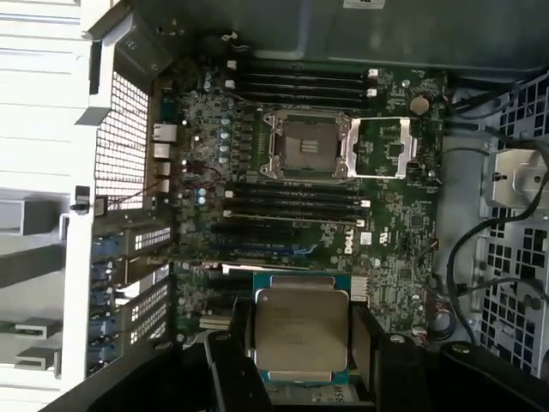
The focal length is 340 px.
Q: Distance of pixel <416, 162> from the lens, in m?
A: 0.35m.
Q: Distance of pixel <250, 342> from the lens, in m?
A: 0.16m.
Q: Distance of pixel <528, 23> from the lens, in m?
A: 0.26m.
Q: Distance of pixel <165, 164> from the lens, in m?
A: 0.36m.
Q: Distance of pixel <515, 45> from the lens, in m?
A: 0.30m.
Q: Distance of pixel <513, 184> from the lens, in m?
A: 0.28m.
